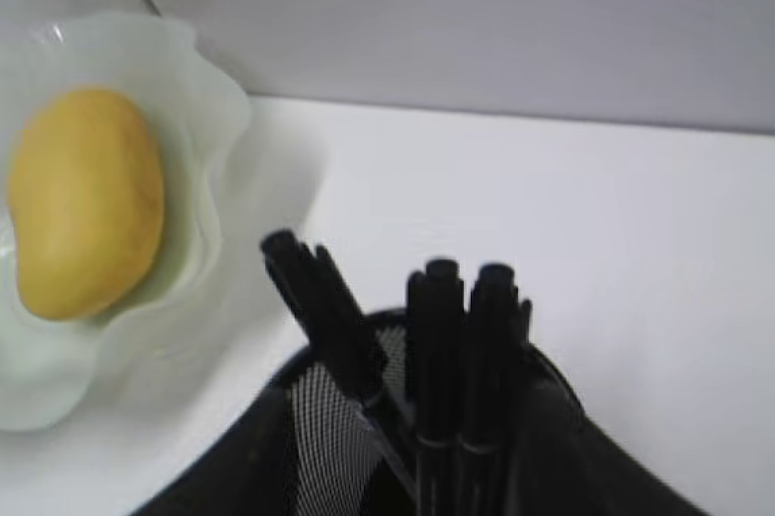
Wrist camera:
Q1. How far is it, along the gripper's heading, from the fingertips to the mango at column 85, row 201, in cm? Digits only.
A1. 17.5

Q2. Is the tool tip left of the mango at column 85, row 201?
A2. No

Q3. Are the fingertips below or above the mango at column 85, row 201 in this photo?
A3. Below

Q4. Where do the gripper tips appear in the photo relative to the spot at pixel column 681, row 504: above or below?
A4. Above

